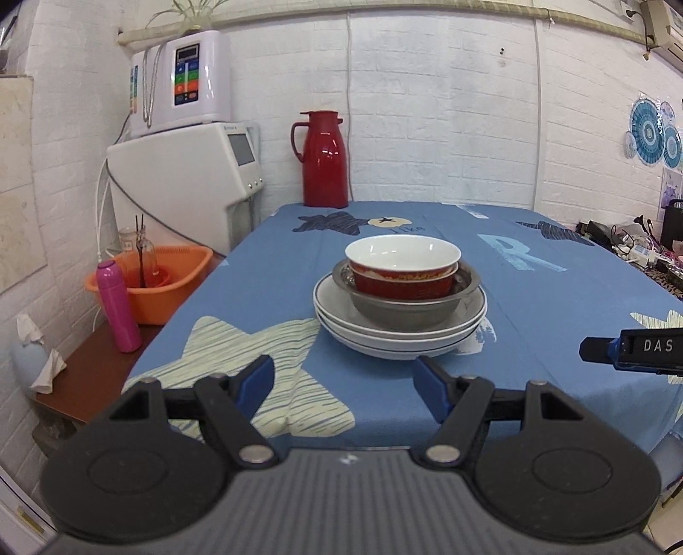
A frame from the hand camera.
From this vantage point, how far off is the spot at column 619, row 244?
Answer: about 84.2 centimeters
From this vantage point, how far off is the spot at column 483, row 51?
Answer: about 78.7 centimeters
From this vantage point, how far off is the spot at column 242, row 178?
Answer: about 76.4 centimeters
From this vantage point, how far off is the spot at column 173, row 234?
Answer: about 80.0 centimeters
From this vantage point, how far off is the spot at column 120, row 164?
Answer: about 69.6 centimeters
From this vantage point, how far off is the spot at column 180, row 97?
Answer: about 66.0 centimeters
